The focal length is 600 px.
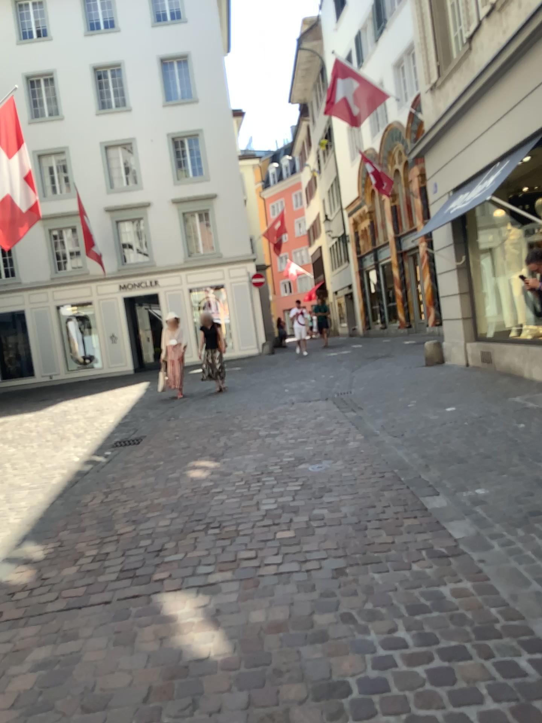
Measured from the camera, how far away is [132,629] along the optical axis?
2.58 metres

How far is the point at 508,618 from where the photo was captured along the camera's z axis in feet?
7.77

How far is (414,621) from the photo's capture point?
94.4 inches

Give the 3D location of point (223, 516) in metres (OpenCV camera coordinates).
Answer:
(-0.32, 1.03, 3.92)

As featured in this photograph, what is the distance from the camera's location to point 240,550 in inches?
130

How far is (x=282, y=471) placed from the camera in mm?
4875

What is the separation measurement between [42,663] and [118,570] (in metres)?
0.88

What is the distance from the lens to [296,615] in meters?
2.53

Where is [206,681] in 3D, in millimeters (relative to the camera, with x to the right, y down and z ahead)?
(-235, 1145, 2137)

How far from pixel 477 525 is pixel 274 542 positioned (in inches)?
45.0

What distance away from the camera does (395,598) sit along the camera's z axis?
2.60m

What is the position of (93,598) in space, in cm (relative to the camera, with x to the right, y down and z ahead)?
(-89, 119, 298)

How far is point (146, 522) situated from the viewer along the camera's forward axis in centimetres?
403

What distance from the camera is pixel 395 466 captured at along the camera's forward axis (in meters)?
4.76

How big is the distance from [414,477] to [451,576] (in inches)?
65.0
